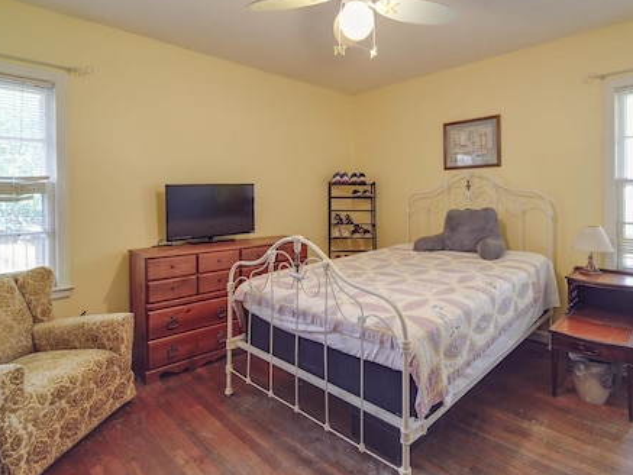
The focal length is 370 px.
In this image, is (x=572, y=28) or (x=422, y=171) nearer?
(x=572, y=28)

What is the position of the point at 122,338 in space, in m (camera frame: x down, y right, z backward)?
(0.58, -1.15, -2.46)

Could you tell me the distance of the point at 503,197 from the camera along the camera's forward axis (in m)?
3.35

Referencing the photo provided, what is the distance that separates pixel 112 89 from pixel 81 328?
1.79m

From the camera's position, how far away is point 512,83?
313cm

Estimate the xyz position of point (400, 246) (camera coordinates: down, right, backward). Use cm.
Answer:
(8, 88, -371)

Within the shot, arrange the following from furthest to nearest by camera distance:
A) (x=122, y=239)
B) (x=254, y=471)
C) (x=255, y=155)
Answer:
(x=255, y=155), (x=122, y=239), (x=254, y=471)

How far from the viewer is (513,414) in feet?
7.30

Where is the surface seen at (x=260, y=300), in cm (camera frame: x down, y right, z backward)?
(36, -32, -234)

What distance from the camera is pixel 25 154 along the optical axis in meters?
2.76

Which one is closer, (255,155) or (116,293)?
(116,293)

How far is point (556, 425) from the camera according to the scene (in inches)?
82.5

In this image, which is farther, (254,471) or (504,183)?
(504,183)

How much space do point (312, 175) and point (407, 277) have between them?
7.12ft

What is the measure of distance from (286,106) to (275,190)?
934 millimetres

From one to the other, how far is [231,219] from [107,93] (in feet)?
4.51

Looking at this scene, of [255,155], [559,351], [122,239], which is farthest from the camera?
[255,155]

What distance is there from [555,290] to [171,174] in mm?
3387

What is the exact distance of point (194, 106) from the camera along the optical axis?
338 cm

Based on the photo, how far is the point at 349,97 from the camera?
4.59 meters

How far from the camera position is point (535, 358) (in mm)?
2947

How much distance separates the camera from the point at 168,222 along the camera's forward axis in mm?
3155

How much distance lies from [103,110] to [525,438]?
3581 millimetres
